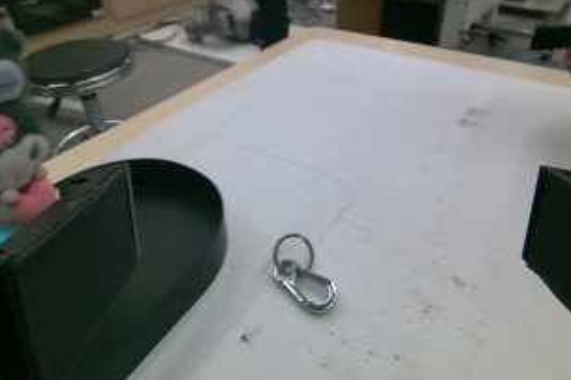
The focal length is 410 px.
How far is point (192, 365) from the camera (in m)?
0.229
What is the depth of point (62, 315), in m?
0.063
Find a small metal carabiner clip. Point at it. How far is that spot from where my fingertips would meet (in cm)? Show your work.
Where the fingertips would meet: pixel (326, 180), depth ≈ 11.2 cm
Small metal carabiner clip: pixel (288, 273), depth ≈ 27.5 cm
Ahead = object depth − fingertip depth = 27.5 − 11.2 = 16.3 cm
Right of the fingertips ≈ -1.0 cm
Down from the fingertips ≈ 7.3 cm
Distance = √(ahead² + right² + down²) = √(16.3² + (-1.0)² + 7.3²) = 17.9 cm
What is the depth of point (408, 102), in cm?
48.8
